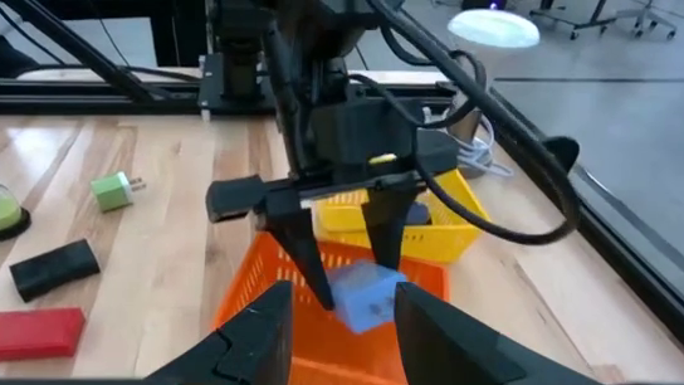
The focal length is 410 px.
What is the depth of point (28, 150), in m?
0.505
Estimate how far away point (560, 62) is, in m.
3.510
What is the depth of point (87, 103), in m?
0.571
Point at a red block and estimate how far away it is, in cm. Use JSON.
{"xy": [38, 334], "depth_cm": 29.6}
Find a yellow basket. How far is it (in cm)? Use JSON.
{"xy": [438, 240], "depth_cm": 36.5}
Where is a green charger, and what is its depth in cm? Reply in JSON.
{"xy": [113, 188], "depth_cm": 41.4}
